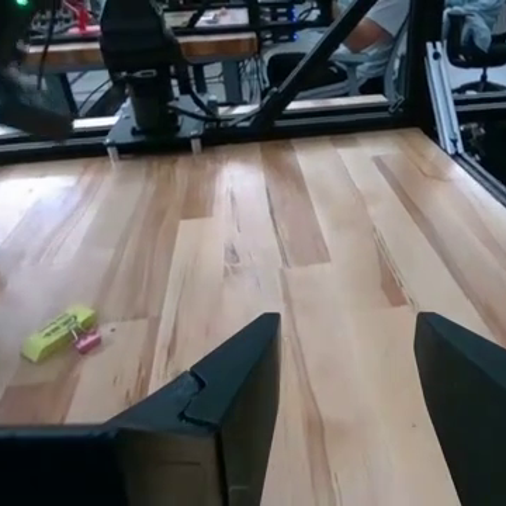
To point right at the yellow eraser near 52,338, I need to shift 186 millimeters left and 100 millimeters down.
